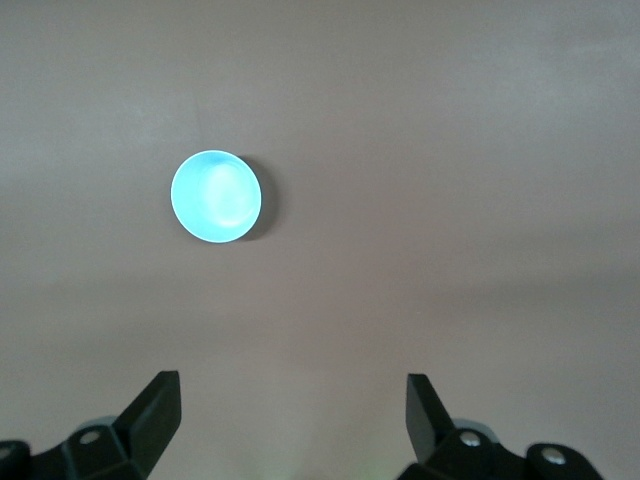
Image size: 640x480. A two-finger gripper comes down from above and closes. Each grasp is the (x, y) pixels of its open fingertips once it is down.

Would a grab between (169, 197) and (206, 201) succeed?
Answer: Yes

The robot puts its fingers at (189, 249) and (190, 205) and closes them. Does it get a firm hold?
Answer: No

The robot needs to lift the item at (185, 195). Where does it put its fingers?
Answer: [[209, 144], [215, 169]]

